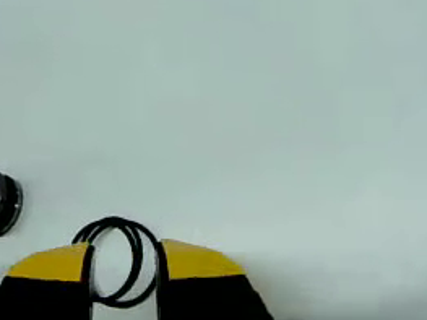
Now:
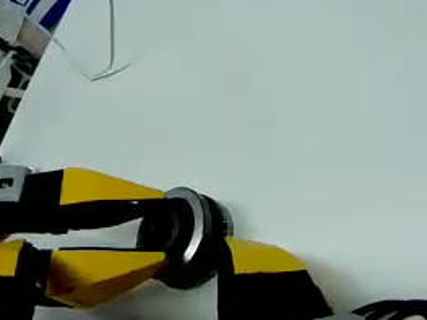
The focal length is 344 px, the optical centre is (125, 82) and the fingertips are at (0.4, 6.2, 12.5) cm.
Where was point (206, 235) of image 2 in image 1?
[3, 200]
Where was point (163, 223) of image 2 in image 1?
out of view
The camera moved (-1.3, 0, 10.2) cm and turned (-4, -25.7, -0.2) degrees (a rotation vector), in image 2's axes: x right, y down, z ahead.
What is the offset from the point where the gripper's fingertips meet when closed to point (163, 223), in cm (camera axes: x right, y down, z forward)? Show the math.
Match in image 1: out of view, so can't triangulate
Estimated depth ≈ 13.3 cm
Right of the camera ≈ 1.6 cm
Down from the camera ≈ 5.8 cm
Offset = (right, down, depth) - fingertips = (1.6, 5.8, 13.3) - (0.4, 6.2, 12.5) = (1.2, -0.4, 0.8) cm
If I closed now, would that point be between the fingertips? maybe
